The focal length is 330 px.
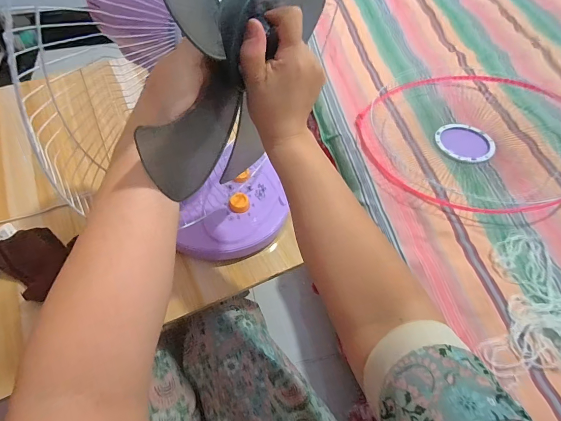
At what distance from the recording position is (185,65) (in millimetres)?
260

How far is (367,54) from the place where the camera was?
38.77 inches

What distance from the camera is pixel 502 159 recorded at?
0.798 metres

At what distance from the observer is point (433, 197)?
0.696 metres

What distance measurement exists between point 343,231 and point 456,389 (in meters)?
0.146

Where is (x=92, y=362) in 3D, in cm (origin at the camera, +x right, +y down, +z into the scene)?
(-11.9, 9.6, 19.9)

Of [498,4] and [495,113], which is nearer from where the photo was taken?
[495,113]

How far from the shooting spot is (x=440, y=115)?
2.814 ft

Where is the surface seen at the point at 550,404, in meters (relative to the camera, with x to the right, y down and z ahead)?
(0.383, 0.277, 0.514)

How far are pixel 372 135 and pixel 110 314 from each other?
2.332ft

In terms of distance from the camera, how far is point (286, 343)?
0.988 metres

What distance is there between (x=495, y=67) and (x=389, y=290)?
3.271 ft

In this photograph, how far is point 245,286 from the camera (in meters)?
0.537

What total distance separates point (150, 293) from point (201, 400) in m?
0.401

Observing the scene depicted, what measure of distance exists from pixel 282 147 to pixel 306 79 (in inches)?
2.62

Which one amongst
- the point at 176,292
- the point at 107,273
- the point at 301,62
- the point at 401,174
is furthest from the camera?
the point at 401,174

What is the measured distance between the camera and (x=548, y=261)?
64.3cm

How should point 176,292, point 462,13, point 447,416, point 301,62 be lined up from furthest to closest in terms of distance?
point 462,13 > point 176,292 > point 301,62 > point 447,416

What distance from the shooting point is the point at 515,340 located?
0.557 metres

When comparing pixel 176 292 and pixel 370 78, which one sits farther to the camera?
pixel 370 78

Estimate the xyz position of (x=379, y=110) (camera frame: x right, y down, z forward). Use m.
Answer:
(0.235, -0.242, 0.831)

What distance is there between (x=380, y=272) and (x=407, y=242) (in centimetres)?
37.6

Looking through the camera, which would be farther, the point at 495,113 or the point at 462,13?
the point at 462,13
